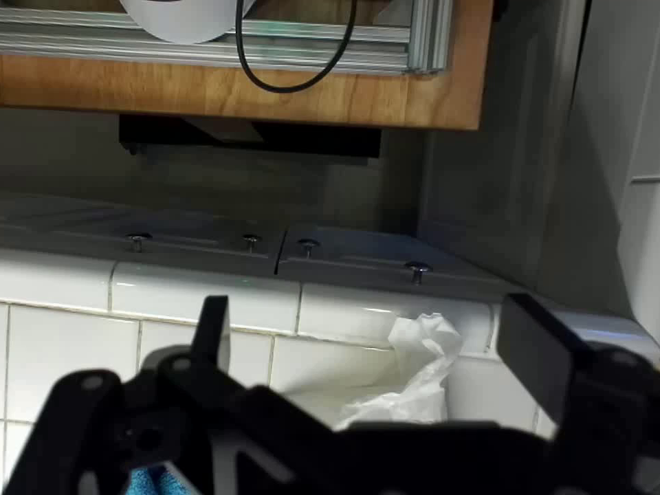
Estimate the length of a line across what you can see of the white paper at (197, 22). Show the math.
Real span: about 9.8 cm
Edge pixels: (136, 22), (234, 22)
Apparent span = 234 - 136 = 98 px
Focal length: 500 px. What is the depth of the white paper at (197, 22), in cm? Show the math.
Distance from the camera = focal length * real span / apparent span = 500 * 9.8 / 98 = 50.0 cm
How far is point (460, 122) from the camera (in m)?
0.52
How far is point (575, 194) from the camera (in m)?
0.54
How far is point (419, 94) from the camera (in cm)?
52.0
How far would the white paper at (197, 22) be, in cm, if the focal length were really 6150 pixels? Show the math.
Distance from the camera = focal length * real span / apparent span = 6150 * 9.8 / 98 = 615.0 cm
